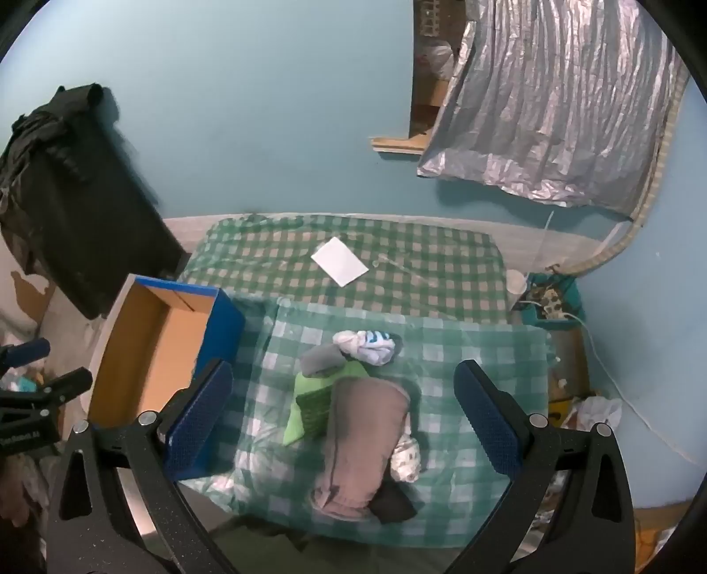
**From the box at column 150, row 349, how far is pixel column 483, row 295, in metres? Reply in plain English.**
That's roughly 0.957 m.

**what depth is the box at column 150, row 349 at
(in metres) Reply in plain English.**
Close to 0.460 m.

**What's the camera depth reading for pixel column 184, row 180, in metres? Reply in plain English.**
Roughly 0.901 m from the viewpoint.

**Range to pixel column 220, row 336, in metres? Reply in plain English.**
I'd estimate 0.398 m.

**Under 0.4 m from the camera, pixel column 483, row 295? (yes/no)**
no

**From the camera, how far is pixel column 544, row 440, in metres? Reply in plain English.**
0.054 m from the camera.

